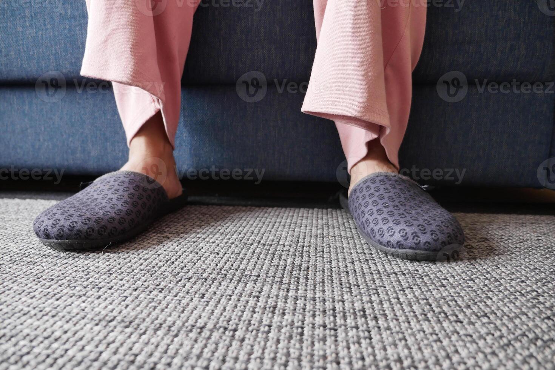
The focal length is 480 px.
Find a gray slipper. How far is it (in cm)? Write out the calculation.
Pixel: (105, 211)
Edges: (35, 233), (186, 195)
Span in pixels = sqrt((186 - 35)**2 + (233 - 195)**2) = 156 px
Physical span ~ 23.0 cm
Distance = focal length * physical span / span in pixels = 480 * 23.0 / 156 = 70.8 cm
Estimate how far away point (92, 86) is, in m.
1.020
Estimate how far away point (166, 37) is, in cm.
84.9
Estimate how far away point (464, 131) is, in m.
0.956
